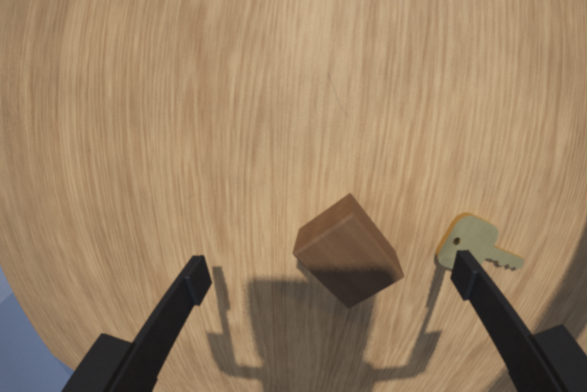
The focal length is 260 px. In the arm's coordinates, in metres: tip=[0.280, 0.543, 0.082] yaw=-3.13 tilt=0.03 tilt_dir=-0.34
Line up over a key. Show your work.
Key: pixel (474, 240)
Spot straight below the gripper: (331, 251)
Error right in the image ≈ 0.064 m
Error up in the image ≈ 0.004 m
Image right, in the arm's axes = (cos(yaw), sin(yaw)) = (cos(-3.13), sin(-3.13)) = (-1.000, -0.012)
Image up, in the arm's axes = (-sin(yaw), cos(yaw)) = (0.012, -1.000)
Move = error right × image right + error up × image up = 0.064 × (-1.000, -0.012) + 0.004 × (0.012, -1.000) = (-0.064, -0.005) m
Goal = tip + move = (0.280, 0.543) + (-0.064, -0.005) = (0.216, 0.538) m
Length of the move = √((-0.064)² + (-0.005)²) = 0.064 m
Lined up before the move (within 0.02 m)? 0.064 ≥ 0.02, so no
